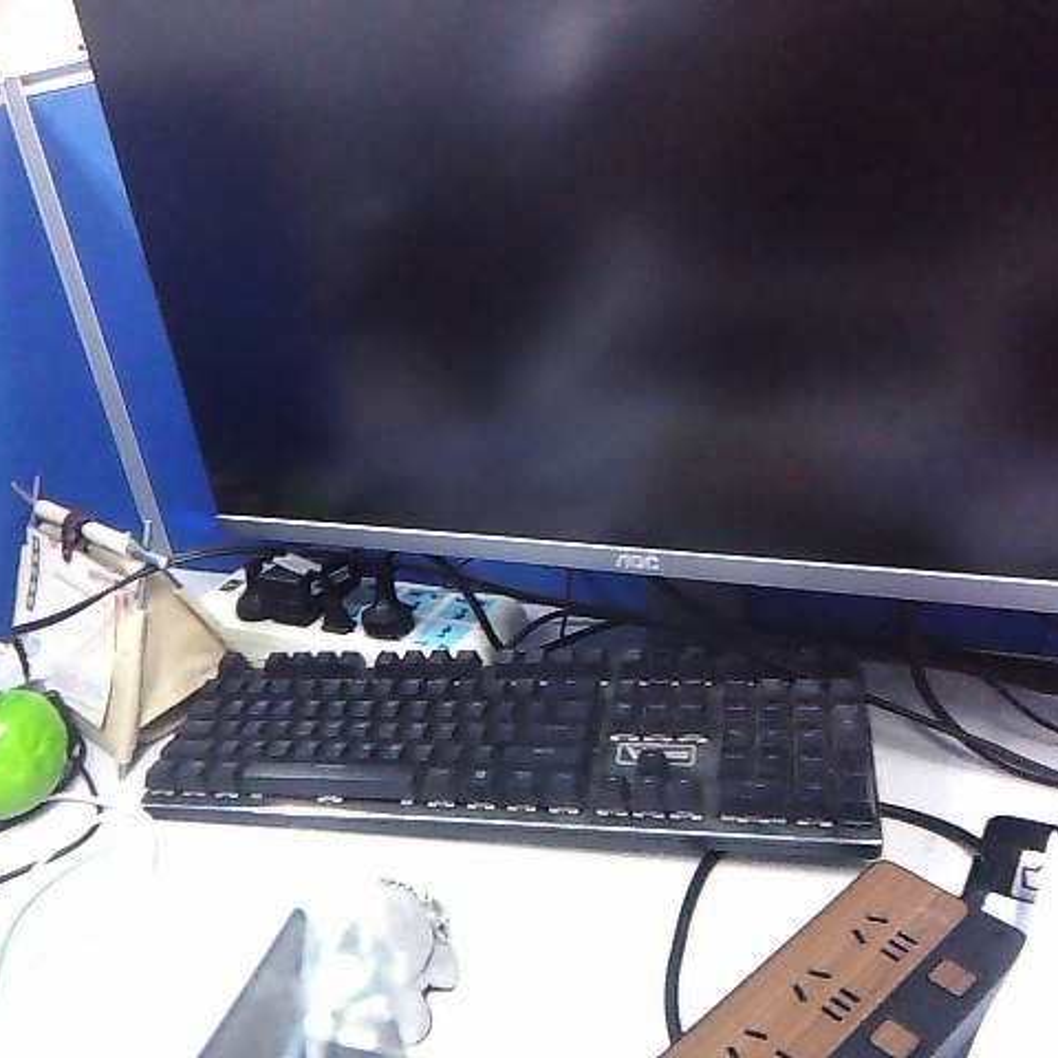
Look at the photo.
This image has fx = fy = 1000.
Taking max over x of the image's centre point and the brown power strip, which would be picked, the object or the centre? the object
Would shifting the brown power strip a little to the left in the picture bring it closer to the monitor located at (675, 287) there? yes
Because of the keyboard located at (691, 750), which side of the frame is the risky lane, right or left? right
